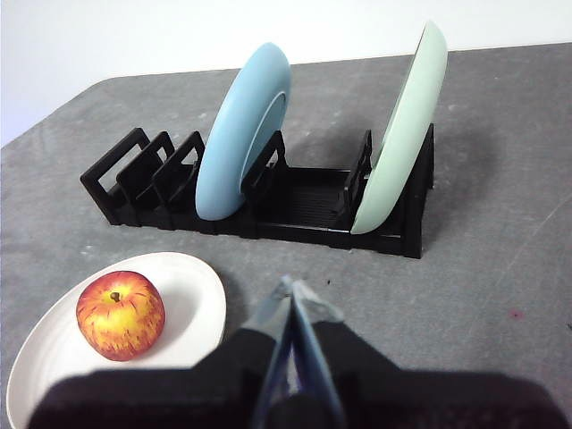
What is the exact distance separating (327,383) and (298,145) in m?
0.527

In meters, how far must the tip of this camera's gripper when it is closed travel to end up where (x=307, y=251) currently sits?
0.295

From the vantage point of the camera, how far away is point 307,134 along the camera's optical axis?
0.604 meters

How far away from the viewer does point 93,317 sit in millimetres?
329

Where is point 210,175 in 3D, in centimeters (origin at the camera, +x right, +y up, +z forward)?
(-7.3, 3.3, 35.5)

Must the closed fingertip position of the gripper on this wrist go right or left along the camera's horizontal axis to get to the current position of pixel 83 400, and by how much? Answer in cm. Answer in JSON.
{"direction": "left", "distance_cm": 2.7}

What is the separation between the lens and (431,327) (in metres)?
0.332

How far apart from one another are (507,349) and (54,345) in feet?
1.307

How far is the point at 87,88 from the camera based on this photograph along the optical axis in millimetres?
994

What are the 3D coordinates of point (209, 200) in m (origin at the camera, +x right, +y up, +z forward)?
(-0.079, 0.012, 0.380)

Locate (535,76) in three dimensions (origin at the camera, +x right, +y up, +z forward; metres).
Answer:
(0.347, 0.196, 0.579)

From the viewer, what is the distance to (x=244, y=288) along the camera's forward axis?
409 millimetres

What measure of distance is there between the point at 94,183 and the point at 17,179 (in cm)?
30.5

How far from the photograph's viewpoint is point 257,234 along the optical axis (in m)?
0.455

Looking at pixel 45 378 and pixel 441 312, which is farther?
pixel 45 378

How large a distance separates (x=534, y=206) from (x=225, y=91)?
1.904ft

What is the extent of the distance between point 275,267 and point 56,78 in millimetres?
946

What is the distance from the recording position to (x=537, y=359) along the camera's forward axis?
0.295 metres

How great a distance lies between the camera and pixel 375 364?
81mm

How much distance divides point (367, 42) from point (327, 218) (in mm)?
443

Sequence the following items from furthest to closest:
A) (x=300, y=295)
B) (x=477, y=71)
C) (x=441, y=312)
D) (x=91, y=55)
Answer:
(x=91, y=55) > (x=477, y=71) > (x=441, y=312) > (x=300, y=295)

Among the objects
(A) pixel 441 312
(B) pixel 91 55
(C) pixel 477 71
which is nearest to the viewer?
(A) pixel 441 312

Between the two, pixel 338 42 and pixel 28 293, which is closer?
pixel 28 293

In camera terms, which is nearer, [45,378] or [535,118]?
[45,378]

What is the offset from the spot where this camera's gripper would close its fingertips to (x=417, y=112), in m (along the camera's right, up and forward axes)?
(0.088, 0.097, 0.152)

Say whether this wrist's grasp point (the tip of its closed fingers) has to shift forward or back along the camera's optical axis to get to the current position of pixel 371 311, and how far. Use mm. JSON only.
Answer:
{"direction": "forward", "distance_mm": 222}

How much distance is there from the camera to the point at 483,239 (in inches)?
15.23
